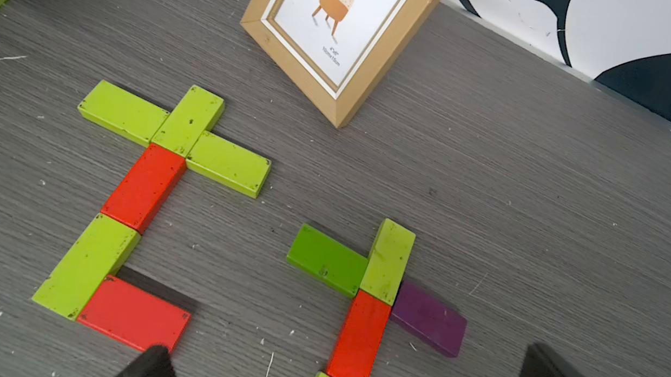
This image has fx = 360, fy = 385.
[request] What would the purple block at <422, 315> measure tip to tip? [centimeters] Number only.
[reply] 6.0
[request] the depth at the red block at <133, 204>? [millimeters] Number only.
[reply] 259
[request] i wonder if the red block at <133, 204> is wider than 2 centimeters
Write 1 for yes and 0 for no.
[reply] 1
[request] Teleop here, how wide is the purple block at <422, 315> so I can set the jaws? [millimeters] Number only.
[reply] 30
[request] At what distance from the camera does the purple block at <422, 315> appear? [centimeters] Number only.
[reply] 27.9
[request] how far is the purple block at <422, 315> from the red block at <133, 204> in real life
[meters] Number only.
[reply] 0.226
